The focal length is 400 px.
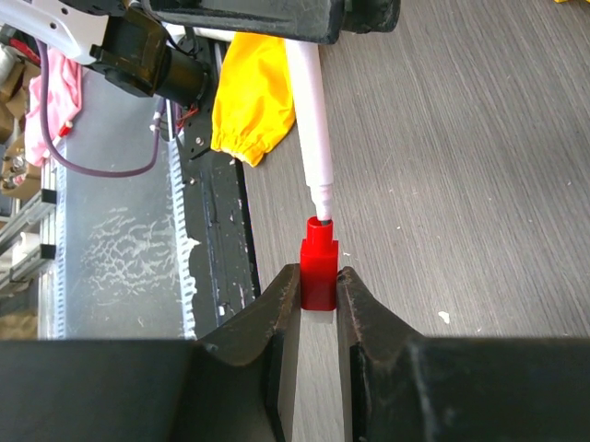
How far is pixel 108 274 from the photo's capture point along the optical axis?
2.137 feet

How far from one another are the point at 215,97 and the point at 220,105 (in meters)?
0.035

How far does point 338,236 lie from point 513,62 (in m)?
0.205

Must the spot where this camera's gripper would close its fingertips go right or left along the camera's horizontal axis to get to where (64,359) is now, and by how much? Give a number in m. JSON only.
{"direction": "left", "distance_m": 0.028}

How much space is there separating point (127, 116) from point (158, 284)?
12.20 inches

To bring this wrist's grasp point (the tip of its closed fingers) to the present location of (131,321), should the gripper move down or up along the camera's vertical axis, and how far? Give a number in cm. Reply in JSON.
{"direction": "down", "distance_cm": 12.5}

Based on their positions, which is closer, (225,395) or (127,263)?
(225,395)

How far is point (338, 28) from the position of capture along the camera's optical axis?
91 millimetres

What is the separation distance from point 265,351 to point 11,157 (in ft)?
11.328

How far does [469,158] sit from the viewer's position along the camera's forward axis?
12.13 inches

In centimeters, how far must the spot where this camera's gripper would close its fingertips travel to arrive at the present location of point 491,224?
19.9

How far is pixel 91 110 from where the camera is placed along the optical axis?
79.2 centimetres

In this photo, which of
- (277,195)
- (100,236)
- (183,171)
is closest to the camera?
(277,195)

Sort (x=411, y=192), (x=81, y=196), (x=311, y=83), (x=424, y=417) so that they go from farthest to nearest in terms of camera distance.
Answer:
(x=81, y=196) > (x=411, y=192) > (x=311, y=83) > (x=424, y=417)

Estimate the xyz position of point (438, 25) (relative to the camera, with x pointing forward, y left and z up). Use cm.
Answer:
(34.3, -12.7, 17.3)

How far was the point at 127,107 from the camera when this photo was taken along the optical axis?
696 mm

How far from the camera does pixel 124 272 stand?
61.9 cm

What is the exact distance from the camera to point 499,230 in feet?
0.937

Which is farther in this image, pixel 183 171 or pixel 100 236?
pixel 100 236

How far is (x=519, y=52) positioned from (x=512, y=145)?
7.4 cm

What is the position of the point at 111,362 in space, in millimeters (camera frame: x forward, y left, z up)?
(34, 15, -12)

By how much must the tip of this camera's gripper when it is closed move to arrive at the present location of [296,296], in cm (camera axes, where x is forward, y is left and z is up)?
(-3.3, 0.8, -0.2)

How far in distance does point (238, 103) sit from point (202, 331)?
0.272 metres

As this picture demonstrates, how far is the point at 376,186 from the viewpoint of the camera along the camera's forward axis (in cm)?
36.1

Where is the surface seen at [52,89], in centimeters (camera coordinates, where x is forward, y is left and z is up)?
(87.3, 50.7, 27.5)

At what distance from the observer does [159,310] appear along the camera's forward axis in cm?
54.6

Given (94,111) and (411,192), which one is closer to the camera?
(411,192)
